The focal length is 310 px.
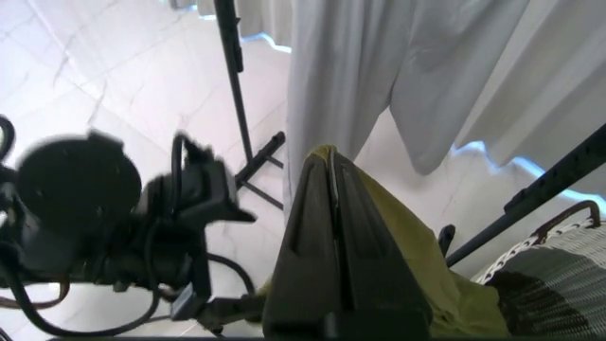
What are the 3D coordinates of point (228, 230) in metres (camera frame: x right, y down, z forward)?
(-0.243, 0.208, 1.033)

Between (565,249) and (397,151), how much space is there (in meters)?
0.649

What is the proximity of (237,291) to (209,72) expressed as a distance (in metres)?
1.040

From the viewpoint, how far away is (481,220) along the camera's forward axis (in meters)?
1.076

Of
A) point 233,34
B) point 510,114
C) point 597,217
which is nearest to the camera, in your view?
point 597,217

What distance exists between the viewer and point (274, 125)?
4.268ft

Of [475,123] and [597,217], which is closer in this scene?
[597,217]

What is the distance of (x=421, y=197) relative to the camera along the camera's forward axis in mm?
1124

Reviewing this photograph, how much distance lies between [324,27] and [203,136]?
3.045ft

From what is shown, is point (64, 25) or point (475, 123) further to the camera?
point (64, 25)

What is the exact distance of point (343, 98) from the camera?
1.769ft

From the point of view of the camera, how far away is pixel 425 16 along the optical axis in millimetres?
476

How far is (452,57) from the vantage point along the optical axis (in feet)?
1.761

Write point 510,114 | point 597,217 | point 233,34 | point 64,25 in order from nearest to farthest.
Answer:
point 597,217 → point 233,34 → point 510,114 → point 64,25

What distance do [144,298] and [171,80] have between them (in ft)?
3.227

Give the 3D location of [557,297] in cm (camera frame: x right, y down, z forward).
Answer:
(67.4, 34.0, 79.1)

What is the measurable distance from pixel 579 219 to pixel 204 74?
144.9cm

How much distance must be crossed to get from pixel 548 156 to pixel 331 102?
3.323ft

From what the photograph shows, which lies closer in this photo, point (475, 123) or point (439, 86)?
point (439, 86)

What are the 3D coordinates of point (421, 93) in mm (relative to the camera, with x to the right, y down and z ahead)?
(238, -149, 600)

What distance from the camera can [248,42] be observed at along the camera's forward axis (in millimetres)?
1632

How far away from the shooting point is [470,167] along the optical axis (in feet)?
3.965

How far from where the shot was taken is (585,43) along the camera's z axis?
2.669 ft
